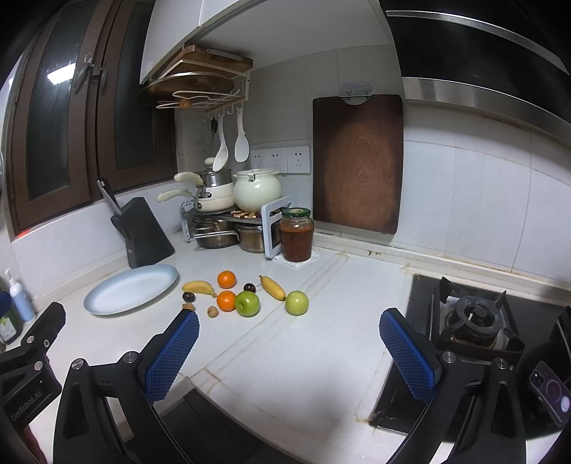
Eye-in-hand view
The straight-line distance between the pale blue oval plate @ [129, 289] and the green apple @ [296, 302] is nineteen inches.
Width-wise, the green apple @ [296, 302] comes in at two inches.
